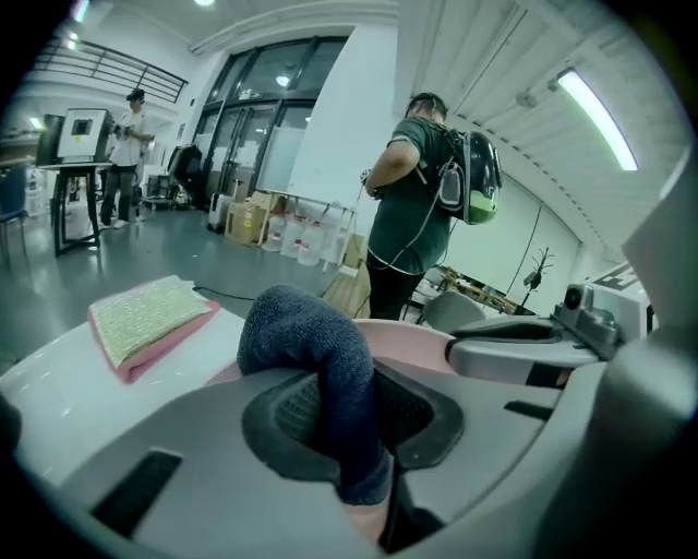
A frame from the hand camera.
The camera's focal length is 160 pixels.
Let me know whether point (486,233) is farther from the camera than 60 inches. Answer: Yes
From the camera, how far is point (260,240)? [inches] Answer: I'd say 80.7 inches.
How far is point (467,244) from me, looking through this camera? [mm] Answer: The depth is 2392 millimeters.
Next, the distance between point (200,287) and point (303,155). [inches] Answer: They're about 91.7 inches apart.
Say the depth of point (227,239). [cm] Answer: It's roughly 187.4 centimeters from the lens.
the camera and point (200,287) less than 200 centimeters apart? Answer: Yes
